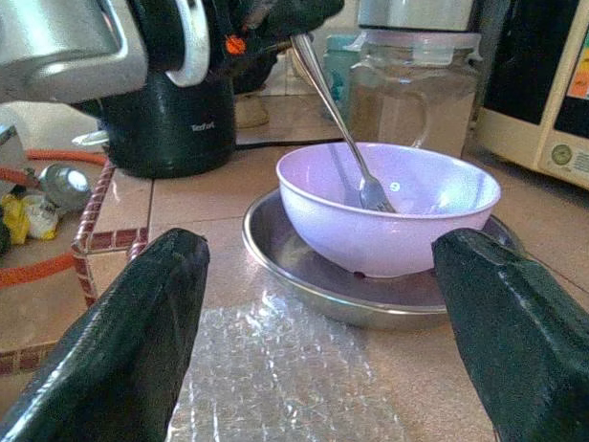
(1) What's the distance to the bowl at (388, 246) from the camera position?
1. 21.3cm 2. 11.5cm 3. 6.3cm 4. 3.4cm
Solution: 1
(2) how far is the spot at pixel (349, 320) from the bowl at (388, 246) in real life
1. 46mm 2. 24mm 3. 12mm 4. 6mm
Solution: 1
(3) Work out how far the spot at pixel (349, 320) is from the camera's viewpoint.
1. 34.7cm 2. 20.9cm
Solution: 2
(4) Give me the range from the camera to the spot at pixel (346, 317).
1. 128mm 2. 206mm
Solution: 2
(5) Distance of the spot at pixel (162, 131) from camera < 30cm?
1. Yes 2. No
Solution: 2
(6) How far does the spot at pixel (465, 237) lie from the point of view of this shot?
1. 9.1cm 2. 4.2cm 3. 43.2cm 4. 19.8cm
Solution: 1
